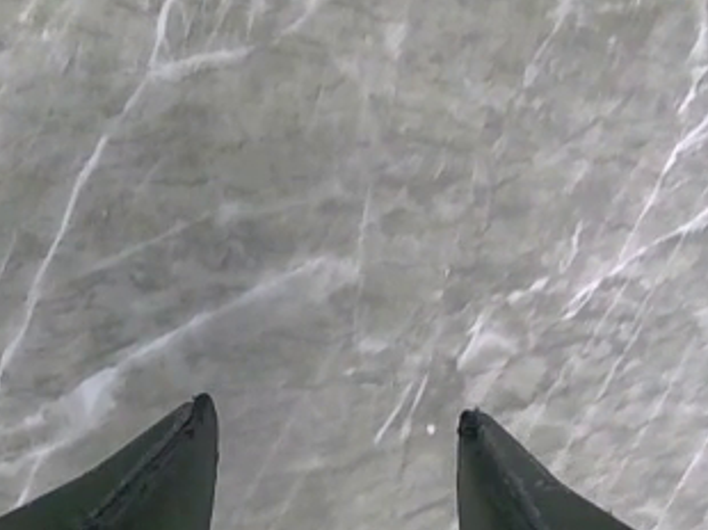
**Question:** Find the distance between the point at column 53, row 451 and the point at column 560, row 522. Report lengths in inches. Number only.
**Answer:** 7.9

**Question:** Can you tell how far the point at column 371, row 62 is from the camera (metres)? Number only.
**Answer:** 0.280

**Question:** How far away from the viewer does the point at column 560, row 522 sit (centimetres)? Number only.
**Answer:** 9.4

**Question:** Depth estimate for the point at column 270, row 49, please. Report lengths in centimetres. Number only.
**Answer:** 26.5

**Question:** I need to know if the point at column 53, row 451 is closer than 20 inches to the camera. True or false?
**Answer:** true

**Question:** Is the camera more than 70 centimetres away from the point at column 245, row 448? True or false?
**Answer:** false

